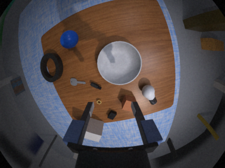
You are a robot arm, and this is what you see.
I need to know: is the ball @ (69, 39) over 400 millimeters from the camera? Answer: No
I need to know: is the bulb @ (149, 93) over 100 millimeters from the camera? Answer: Yes
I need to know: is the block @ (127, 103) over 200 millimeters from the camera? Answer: Yes
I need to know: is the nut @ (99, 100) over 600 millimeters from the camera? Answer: No
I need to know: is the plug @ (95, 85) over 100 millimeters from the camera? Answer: Yes
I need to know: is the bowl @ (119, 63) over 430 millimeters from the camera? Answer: No
